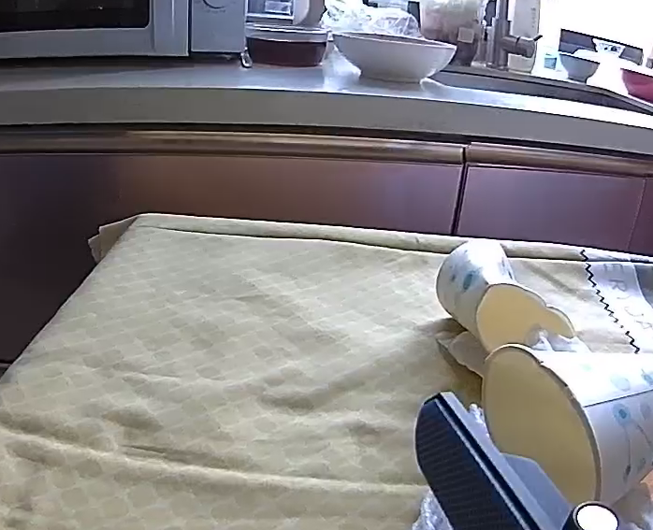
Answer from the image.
**Question:** Need the closer of pixel (25, 181) and pixel (587, 99) to the camera.
**Answer:** Pixel (25, 181)

**Question:** Let me know the depth of pixel (461, 67). (Unit: centimeters)
**Answer:** 110.8 cm

**Question:** How far off is pixel (192, 457) from whoever took this picture, in centimeters?
**Answer:** 23.1 cm

**Question:** Pixel (541, 107) — depth, in centimeters?
**Answer:** 73.0 cm

